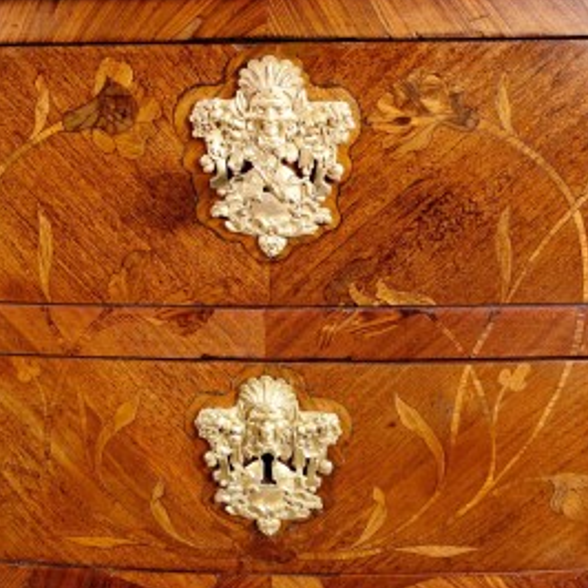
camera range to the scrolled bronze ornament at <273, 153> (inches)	25.4
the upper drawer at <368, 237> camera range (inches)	26.1
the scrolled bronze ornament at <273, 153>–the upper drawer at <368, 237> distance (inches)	2.4
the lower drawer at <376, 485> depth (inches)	27.8
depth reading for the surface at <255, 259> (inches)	26.4
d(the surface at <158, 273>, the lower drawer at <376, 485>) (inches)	6.1
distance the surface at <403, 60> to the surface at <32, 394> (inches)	9.7
